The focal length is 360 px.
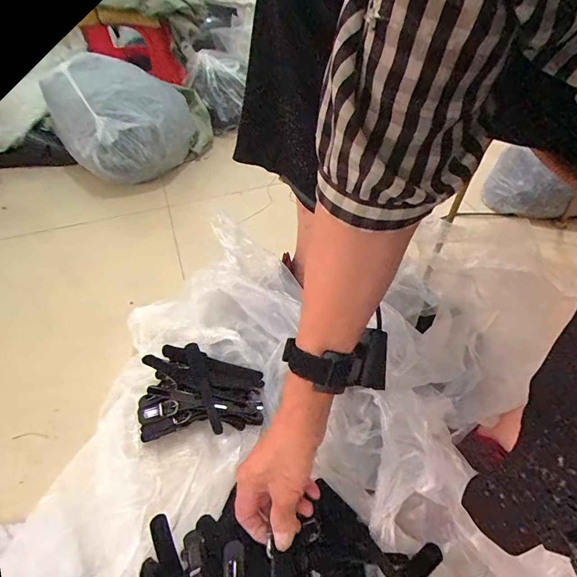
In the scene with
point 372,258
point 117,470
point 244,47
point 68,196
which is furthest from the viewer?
point 244,47

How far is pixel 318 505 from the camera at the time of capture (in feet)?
1.146

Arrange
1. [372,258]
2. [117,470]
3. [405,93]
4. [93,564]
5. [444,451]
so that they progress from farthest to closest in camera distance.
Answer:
[117,470]
[93,564]
[444,451]
[372,258]
[405,93]

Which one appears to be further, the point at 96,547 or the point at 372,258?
the point at 96,547

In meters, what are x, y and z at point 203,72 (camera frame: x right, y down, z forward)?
(-0.190, -0.482, 0.802)

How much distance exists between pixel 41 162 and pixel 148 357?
0.736m

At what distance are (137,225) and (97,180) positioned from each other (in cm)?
21.1

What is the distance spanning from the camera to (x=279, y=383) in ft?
1.462

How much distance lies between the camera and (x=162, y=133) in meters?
0.735

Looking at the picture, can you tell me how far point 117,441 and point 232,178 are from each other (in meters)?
0.567

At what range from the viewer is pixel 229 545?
32.8 cm

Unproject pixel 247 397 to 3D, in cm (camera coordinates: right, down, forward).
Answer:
(-5.0, 13.4, 43.9)

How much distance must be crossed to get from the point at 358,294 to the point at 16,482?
451mm

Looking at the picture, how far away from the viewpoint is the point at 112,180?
80.6cm

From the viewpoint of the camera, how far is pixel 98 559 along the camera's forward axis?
35.2 centimetres

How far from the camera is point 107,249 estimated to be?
2.314ft

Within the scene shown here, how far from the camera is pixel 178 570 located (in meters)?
0.330

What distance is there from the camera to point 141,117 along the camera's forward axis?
0.693m

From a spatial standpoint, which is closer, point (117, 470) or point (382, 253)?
point (382, 253)

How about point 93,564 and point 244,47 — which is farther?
point 244,47

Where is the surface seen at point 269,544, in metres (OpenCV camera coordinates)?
(-0.017, 0.231, 0.324)

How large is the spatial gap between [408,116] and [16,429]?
0.557 m

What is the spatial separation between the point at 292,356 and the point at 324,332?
0.039 meters
